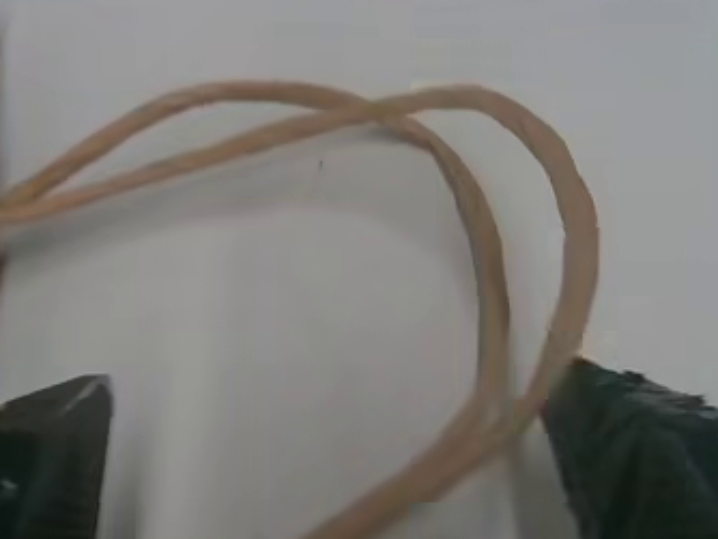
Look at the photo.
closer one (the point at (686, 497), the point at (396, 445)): The point at (686, 497)
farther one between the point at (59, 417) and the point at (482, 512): The point at (482, 512)
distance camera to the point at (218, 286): 13.8 centimetres
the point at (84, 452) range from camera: 8.6 centimetres
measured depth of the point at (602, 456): 8.9 centimetres
